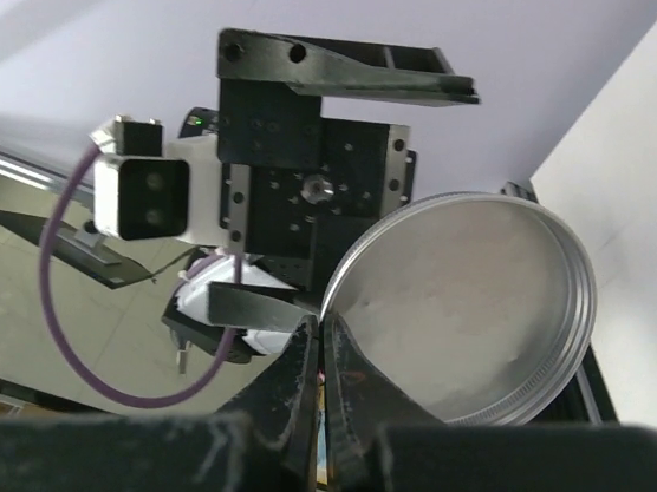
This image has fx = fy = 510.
The camera is separated from the surface at column 615, row 94 by 0.578 m.
Measured from the camera, the surface at column 157, row 182 is 0.261 m away.
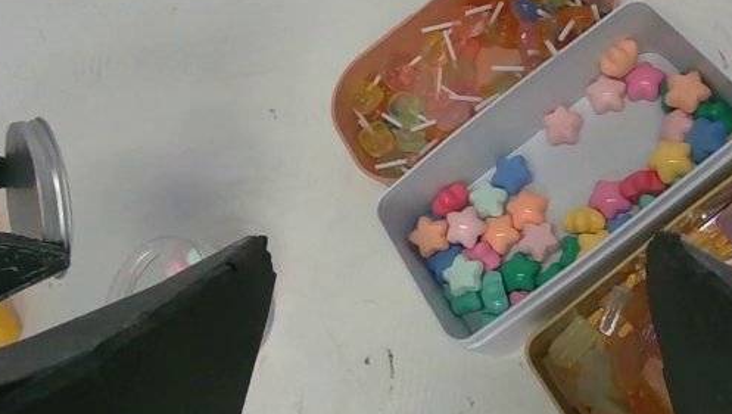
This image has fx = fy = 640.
The camera is separated from the surface at column 483, row 410 by 0.353 m.
Measured from the camera, the surface at column 89, row 402 is 0.083 m away.
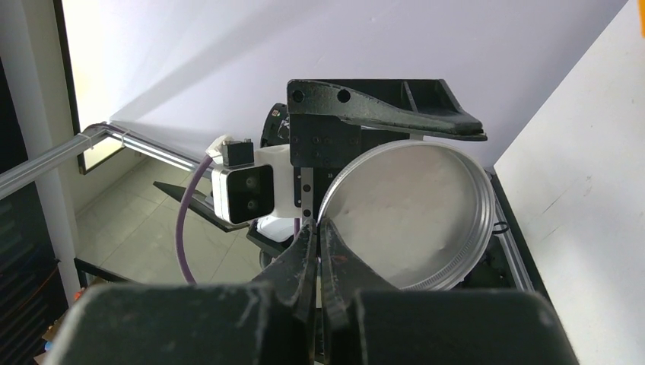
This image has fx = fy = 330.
The camera is separated from the surface at column 227, row 53 by 0.718 m.
Measured from the camera, the surface at column 518, row 106 is 0.644 m away.
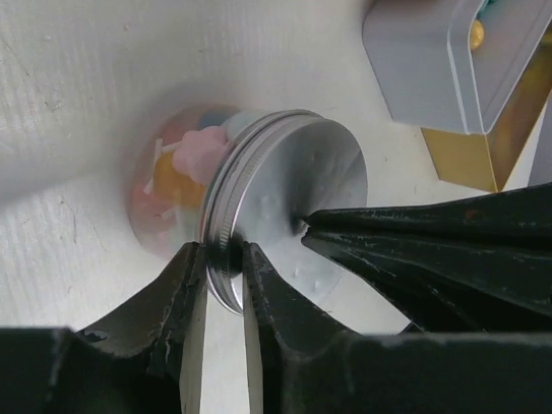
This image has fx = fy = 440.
The camera is separated from the surface at column 77, row 259 by 0.172 m.
Measured from the camera, the surface at column 345, row 66 is 0.273 m away.
